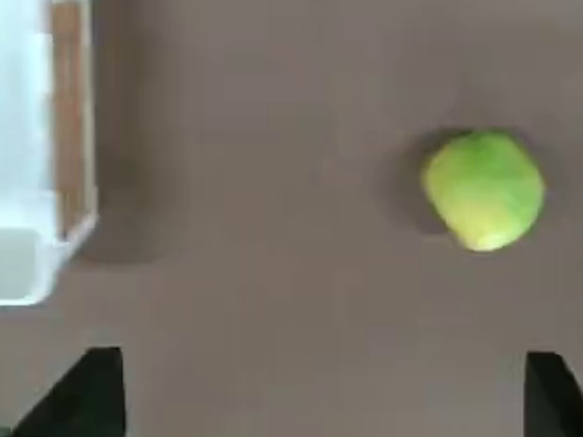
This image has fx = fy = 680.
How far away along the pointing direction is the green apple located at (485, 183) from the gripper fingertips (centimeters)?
30.1 centimeters
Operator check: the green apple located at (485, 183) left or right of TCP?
right
